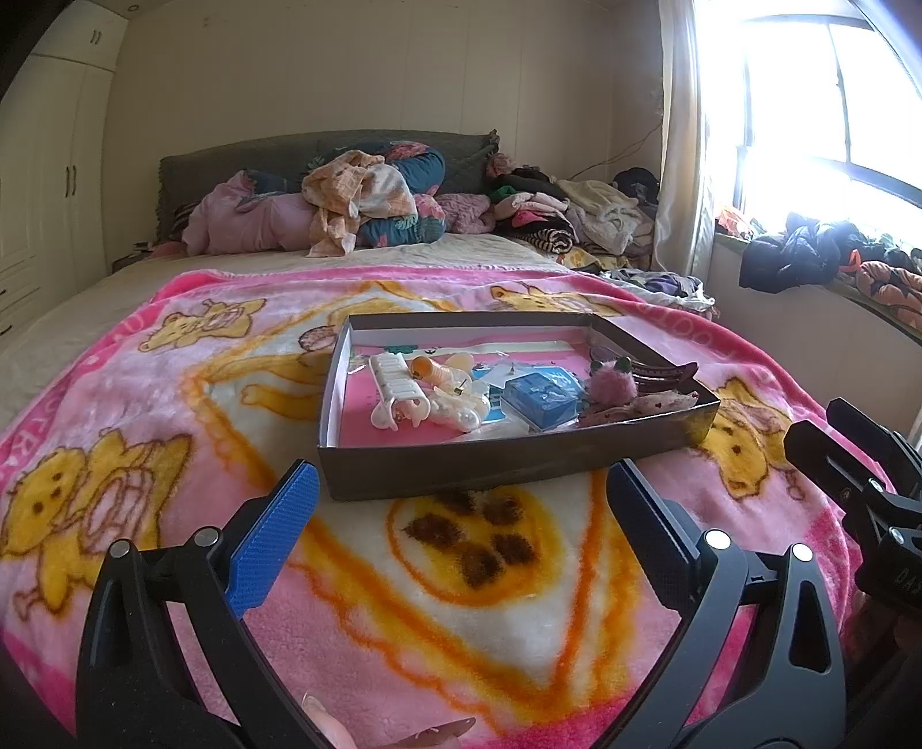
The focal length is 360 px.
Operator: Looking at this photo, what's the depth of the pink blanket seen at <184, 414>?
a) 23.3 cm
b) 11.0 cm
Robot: a
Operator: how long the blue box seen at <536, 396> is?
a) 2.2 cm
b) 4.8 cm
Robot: b
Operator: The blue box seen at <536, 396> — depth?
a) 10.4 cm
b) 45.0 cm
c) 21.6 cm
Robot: c
